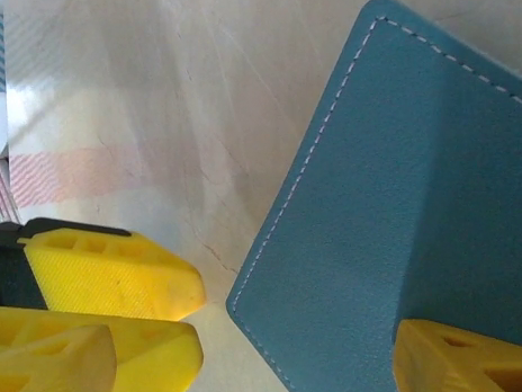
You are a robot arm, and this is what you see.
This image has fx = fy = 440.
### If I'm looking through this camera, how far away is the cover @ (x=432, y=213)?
0.08 m

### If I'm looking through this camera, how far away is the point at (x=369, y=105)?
0.09 m

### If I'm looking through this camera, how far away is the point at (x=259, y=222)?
0.14 m

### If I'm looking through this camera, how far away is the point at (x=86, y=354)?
0.08 m

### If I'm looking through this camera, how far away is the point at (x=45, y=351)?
0.08 m

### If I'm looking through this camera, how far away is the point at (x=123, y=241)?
0.16 m

